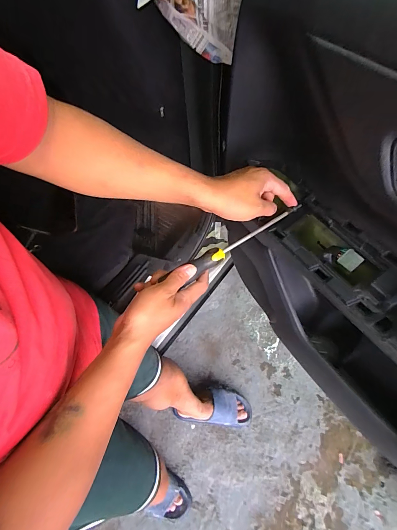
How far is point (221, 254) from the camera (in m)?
0.429
